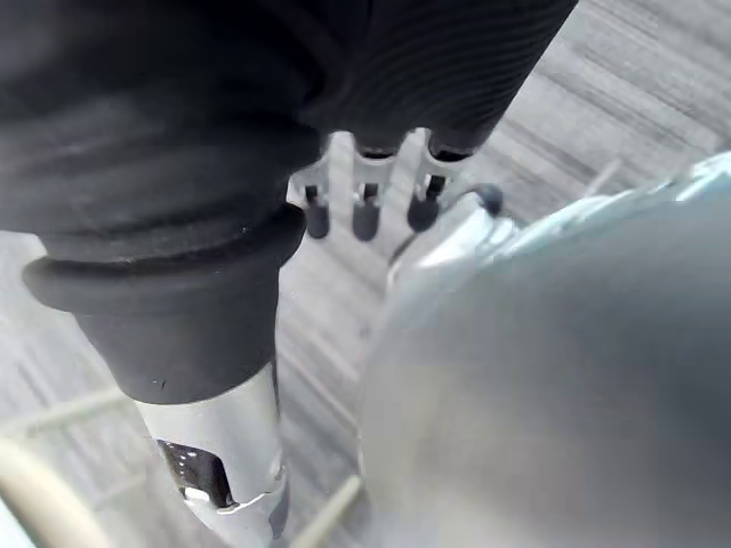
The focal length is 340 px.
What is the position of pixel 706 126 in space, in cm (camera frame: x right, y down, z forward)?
(44.9, -20.7, 42.7)

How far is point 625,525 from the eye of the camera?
84mm

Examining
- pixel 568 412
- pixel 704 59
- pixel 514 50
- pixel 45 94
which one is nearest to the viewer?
pixel 45 94

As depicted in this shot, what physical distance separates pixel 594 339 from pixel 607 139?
50.7 cm

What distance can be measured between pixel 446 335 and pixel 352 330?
1.597ft

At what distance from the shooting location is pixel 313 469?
2.124 feet

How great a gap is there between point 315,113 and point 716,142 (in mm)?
609

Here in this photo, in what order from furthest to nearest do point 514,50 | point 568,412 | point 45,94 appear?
point 568,412, point 514,50, point 45,94

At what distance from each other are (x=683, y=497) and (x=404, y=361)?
0.09 metres

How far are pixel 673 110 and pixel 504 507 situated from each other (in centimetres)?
58.6

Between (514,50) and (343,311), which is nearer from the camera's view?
(514,50)

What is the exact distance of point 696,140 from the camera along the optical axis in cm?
43.1

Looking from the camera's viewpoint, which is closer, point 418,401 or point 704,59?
point 418,401

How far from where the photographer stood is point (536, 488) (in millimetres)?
94

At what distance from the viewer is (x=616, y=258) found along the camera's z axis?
141 millimetres

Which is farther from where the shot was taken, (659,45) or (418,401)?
(659,45)

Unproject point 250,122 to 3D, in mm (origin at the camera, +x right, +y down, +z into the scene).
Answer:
(-14, -22, 46)

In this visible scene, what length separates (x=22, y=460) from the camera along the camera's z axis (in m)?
0.34

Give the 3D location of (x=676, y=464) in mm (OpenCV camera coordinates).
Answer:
(78, 43, 82)

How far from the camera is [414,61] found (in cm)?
6.2

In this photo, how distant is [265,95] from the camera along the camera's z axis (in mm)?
46

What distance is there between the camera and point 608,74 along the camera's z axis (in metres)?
0.47

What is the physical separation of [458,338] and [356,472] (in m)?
0.58
